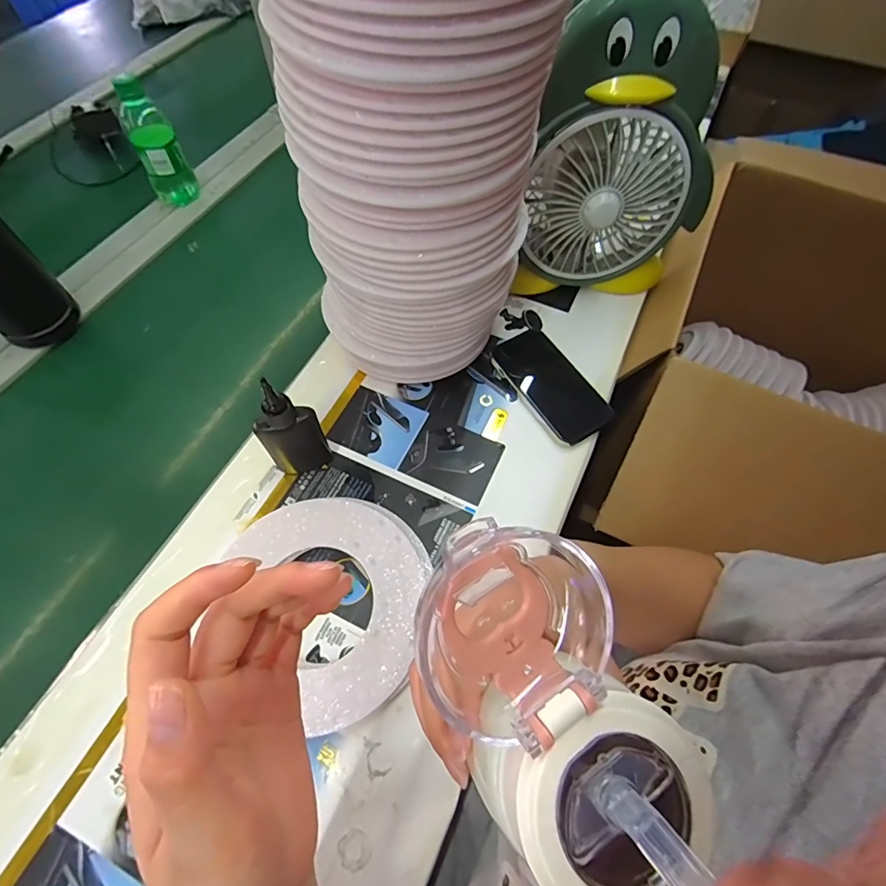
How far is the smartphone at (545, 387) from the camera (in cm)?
54.3
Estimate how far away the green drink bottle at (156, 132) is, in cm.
65.0
